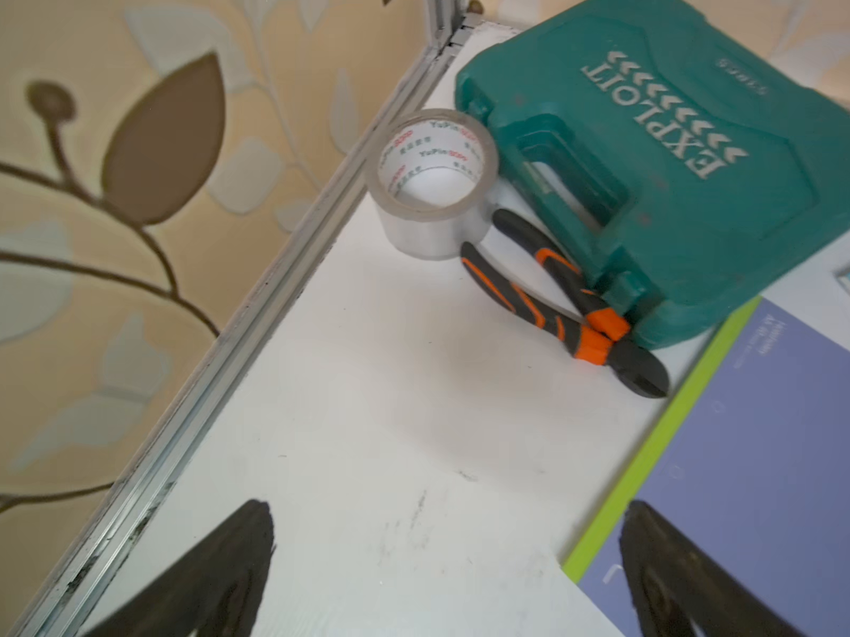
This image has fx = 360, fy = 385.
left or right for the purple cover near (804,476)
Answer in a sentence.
Pretty sure it's right.
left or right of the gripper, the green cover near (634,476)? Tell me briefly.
From what I can see, right.
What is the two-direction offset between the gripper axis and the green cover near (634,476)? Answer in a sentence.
The in-plane displacement from the gripper axis to the green cover near (634,476) amounts to 108mm right and 82mm down.
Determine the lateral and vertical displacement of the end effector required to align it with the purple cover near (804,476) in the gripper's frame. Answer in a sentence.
It's 203mm right and 78mm down in the gripper's frame.
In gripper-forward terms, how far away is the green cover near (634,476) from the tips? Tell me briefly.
82mm or so.
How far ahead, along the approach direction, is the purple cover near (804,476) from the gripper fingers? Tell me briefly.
79mm in the pointing direction.
